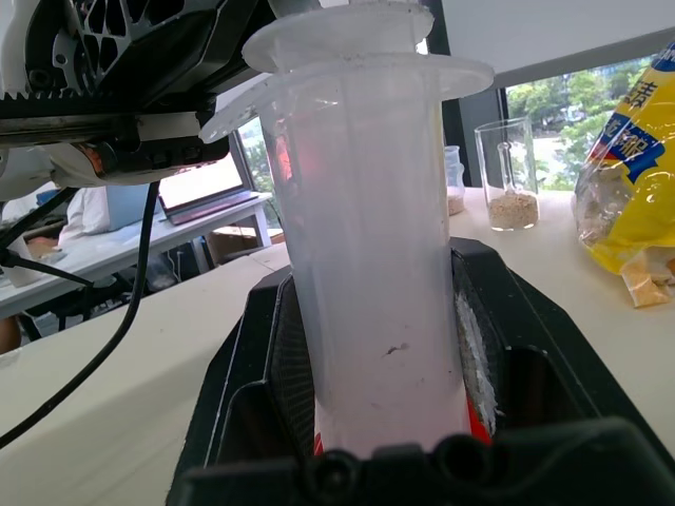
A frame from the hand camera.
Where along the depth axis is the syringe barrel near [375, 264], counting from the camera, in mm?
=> 74 mm
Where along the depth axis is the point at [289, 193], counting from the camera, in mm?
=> 77 mm
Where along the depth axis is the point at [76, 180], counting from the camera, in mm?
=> 191 mm
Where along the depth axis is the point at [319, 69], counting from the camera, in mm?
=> 68 mm
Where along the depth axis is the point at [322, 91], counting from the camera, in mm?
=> 69 mm
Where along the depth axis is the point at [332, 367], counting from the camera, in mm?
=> 82 mm
